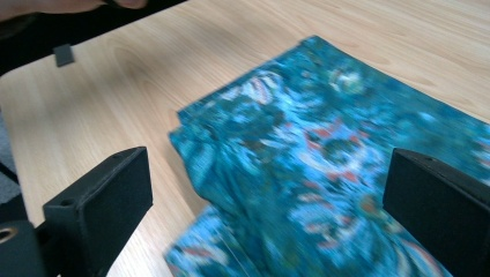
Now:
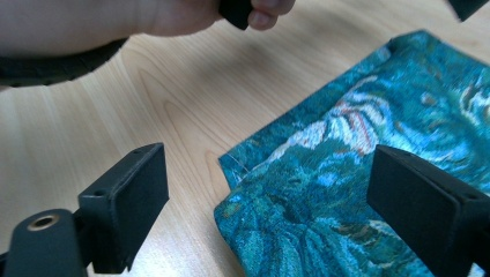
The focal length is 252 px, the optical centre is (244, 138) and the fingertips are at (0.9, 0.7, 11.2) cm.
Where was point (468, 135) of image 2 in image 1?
[326, 94]
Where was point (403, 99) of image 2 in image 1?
[291, 74]
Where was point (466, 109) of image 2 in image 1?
[332, 81]
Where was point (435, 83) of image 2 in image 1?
[313, 66]
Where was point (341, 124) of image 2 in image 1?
[249, 87]
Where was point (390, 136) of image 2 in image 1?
[279, 95]
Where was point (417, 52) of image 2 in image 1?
[306, 48]
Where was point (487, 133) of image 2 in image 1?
[344, 96]
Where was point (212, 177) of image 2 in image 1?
[171, 123]
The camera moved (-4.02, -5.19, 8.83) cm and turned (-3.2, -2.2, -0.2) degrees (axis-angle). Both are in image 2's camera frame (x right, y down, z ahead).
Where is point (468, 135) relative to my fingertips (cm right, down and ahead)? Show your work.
Match in image 1: (326, 94)
Lens distortion: small
Corrected for the turn = (326, 94) rotated by (3.2, 2.2, 0.2) degrees = (338, 79)
Disparity in x = 338 - 468 = -130 px
Pixels from centre = 338 - 244 = 94 px
Depth = (focal length · move right - pixels from centre · move ahead) / disparity = (252 · (-4.02) - 94 · 8.83) / (-130) = (-1013.04 - 830.02) / (-130) = -1843.06 / (-130) = 14.2 cm
Right of the camera ≈ 12.8 cm
Down from the camera ≈ -0.2 cm
From the fingertips = (right, down, depth) - fingertips = (12.8, -0.2, 14.2) - (0.9, 0.7, 11.2) = (11.9, -0.9, 3.0) cm
Is that point where the fingertips would close? no
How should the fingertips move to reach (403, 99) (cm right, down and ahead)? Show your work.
Match in image 1: (291, 74)
Lens distortion: small
Corrected for the turn = (291, 74) rotated by (3.2, 2.2, 0.2) degrees = (302, 58)
Disparity in x = 302 - 403 = -101 px
Pixels from centre = 302 - 244 = 58 px
Depth = (focal length · move right - pixels from centre · move ahead) / disparity = (252 · (-4.02) - 58 · 8.83) / (-101) = (-1013.04 - 512.14) / (-101) = -1525.18 / (-101) = 15.1 cm
Right of the camera = (x - centre x) · depth / focal length = (403 - 244) · 15.1 / 252 = 9.5 cm
Down from the camera = (y - centre y) · depth / focal length = (99 - 138) · 15.1 / 252 = -2.3 cm
From the fingertips = (right, down, depth) - fingertips = (9.5, -2.3, 15.1) - (0.9, 0.7, 11.2) = (8.6, -3.0, 3.9) cm
Is that point where the fingertips would close? no
